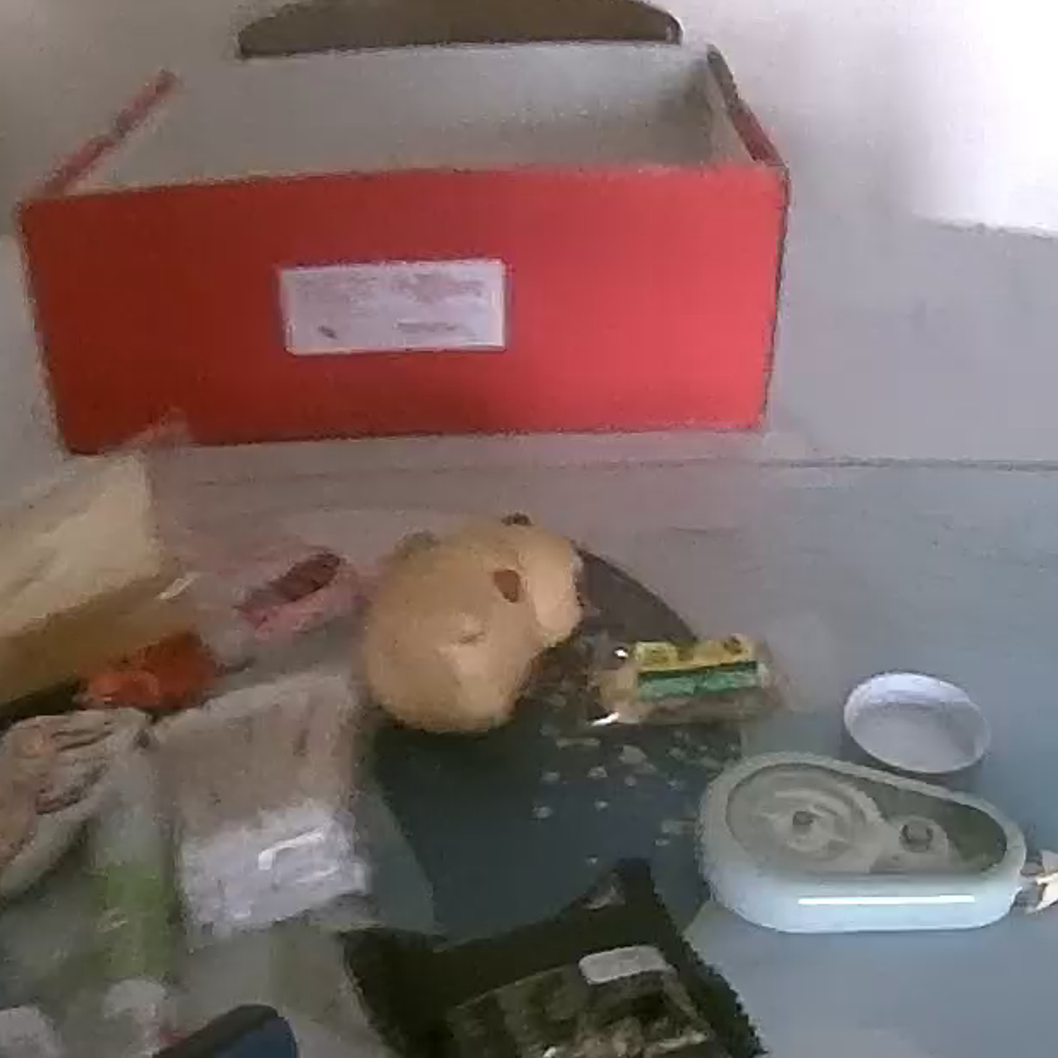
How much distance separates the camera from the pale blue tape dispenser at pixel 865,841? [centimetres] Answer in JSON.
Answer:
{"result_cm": 31.1}
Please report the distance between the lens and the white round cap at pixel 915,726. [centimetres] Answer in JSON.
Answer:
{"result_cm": 34.9}
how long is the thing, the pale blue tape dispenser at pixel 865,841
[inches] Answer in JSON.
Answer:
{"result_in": 3.2}
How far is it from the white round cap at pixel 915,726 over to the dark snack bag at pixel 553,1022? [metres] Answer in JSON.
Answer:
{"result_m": 0.145}
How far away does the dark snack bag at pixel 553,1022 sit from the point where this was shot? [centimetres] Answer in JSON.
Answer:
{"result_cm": 25.1}
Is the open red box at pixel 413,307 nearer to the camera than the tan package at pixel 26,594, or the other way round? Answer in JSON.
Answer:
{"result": "tan package"}
